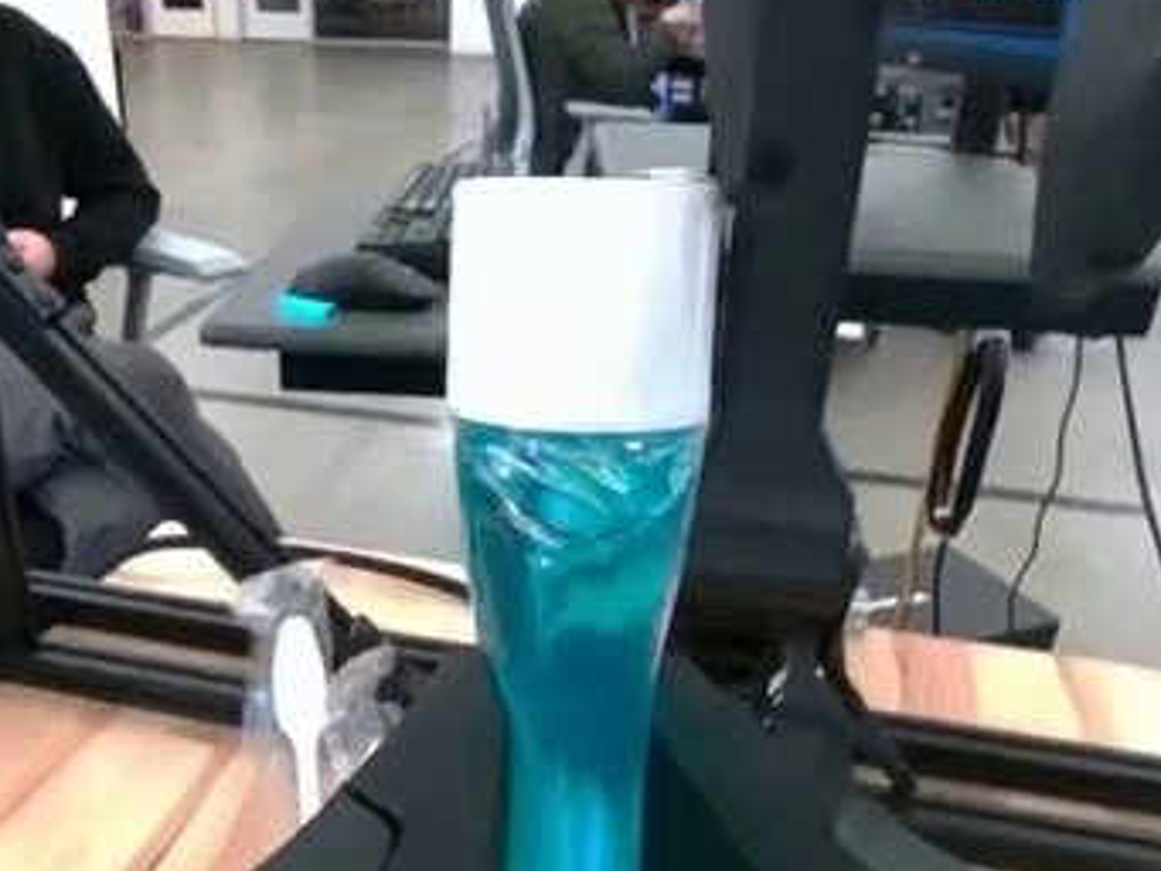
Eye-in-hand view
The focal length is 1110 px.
Query: Is the white cylindrical cap at (583, 301)'s width bigger than 0.01 m?
Result: yes
Query: The white cylindrical cap at (583, 301) is how far from the teal translucent tube at (570, 743)? Give it in m. Round it. Reply in plain English.
Result: 0.04 m
Query: i need the depth for the white cylindrical cap at (583, 301)
Give it in m. Round it. Reply in plain English.
Result: Estimated at 0.08 m.
